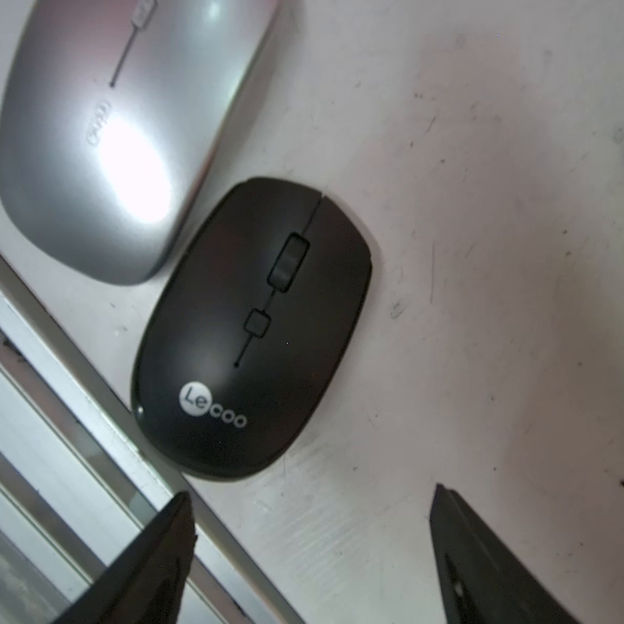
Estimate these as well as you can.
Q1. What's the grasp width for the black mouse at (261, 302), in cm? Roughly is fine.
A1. Approximately 6 cm.

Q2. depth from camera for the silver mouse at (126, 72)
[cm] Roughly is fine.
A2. Approximately 9 cm.

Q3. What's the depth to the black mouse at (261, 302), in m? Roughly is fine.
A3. Approximately 0.10 m.

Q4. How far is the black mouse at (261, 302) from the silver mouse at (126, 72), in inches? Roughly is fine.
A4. Approximately 3 in.

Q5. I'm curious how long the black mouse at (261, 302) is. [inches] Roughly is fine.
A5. Approximately 3 in.

